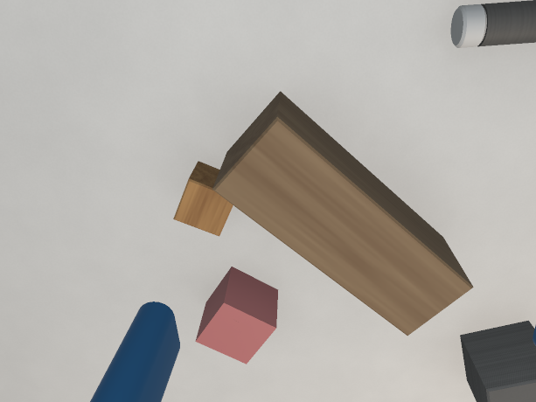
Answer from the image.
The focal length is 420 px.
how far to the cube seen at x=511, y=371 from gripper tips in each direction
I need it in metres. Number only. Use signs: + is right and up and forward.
0.097, -0.105, 0.085
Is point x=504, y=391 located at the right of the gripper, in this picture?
yep
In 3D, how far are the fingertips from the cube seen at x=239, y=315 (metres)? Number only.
0.116
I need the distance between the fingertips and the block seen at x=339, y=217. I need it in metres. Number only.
0.070
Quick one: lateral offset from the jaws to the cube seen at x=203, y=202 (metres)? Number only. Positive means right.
-0.055
